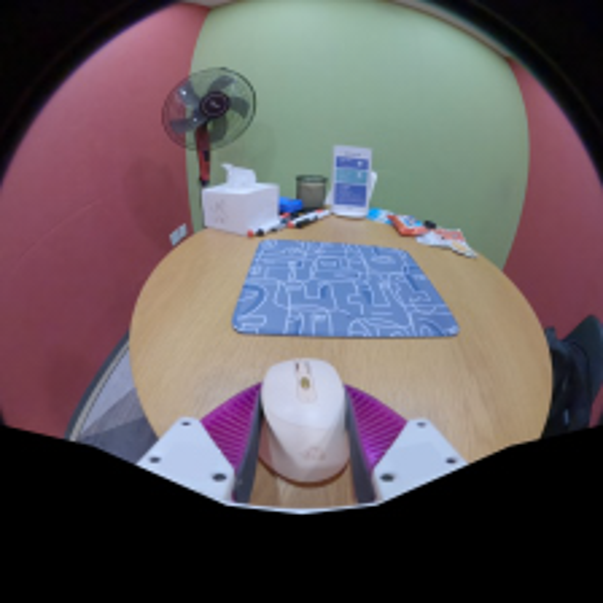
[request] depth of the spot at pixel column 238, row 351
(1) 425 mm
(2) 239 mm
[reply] 2
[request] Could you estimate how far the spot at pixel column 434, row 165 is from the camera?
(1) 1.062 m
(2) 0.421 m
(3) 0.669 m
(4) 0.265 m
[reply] 1
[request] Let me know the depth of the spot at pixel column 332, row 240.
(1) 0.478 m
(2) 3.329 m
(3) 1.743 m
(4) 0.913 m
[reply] 1
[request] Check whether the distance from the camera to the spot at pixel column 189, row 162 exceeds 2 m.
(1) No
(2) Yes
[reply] 1
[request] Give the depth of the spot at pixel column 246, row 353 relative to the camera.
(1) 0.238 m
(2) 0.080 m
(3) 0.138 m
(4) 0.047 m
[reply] 1
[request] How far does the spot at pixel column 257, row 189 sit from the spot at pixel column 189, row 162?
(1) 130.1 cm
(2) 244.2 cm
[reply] 1
